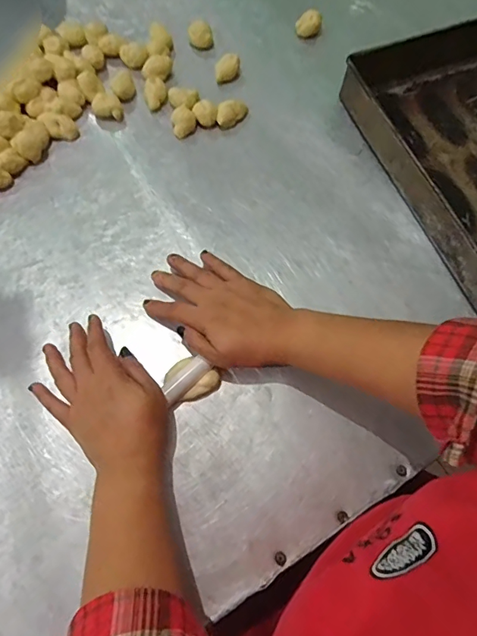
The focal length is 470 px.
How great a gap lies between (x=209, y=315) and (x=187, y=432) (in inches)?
4.57

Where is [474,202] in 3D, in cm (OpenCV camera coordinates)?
(28.5, -13.9, 56.3)

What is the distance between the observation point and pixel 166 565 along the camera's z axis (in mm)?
354

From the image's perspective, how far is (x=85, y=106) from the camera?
584 mm

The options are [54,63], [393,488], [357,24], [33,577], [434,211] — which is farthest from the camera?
[357,24]

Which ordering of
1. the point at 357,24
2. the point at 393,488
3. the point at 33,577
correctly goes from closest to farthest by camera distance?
the point at 33,577, the point at 393,488, the point at 357,24

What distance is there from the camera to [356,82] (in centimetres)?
54.6

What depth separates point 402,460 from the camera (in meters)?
0.457

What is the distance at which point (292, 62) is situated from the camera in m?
0.634

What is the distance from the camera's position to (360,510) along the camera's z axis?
0.442 metres

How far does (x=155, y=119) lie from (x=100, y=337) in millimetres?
306

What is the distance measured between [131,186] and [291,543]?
42.2 centimetres

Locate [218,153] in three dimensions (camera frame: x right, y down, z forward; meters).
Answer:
(-0.025, -0.204, 0.579)

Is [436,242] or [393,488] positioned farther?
[436,242]

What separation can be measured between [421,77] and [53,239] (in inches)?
20.51

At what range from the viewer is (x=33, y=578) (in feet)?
1.337

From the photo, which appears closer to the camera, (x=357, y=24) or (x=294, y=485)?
(x=294, y=485)

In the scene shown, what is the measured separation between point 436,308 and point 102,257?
1.239 feet

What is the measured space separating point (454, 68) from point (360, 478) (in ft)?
1.813

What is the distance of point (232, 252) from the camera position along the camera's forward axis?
1.726 feet

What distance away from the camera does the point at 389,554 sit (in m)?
0.232

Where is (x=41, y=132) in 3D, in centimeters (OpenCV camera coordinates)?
(-23.5, -22.2, 55.8)

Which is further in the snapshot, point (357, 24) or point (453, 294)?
point (357, 24)
